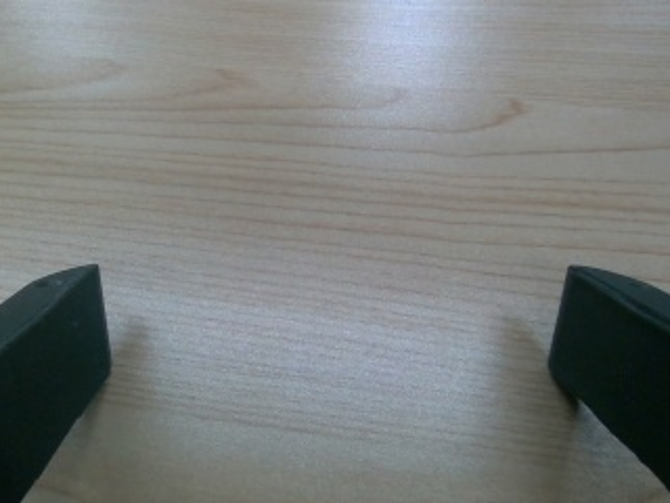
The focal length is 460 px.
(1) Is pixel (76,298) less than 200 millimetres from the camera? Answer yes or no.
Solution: Yes
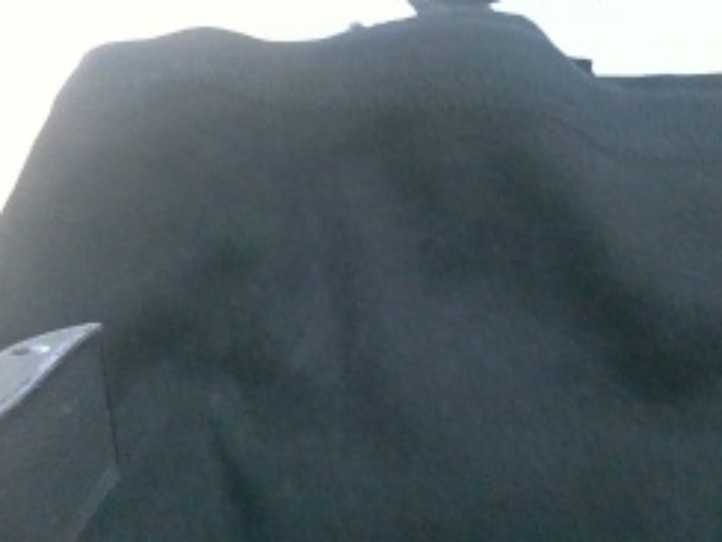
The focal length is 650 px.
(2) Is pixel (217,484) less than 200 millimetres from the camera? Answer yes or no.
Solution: Yes
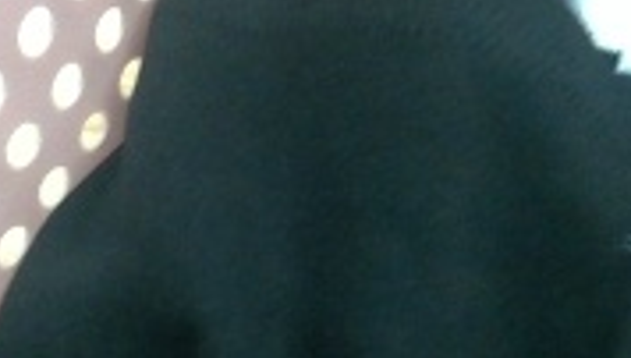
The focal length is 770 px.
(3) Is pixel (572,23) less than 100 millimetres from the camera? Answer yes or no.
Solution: No
